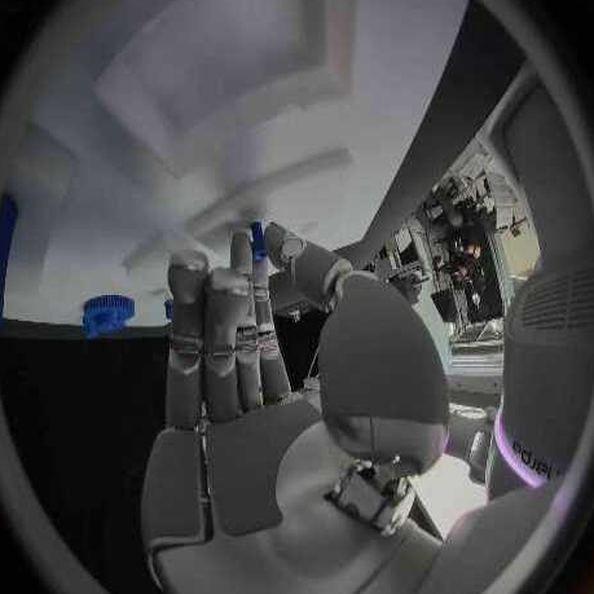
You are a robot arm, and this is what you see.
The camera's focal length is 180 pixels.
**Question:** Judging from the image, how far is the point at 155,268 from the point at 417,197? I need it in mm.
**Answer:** 285 mm

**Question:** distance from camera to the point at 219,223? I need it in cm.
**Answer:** 10.7 cm

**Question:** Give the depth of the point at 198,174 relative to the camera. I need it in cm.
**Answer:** 7.1 cm

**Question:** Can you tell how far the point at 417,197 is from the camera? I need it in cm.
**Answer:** 17.1 cm

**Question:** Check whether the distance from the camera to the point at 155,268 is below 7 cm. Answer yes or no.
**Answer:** no

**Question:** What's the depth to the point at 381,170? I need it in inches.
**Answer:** 4.4 in

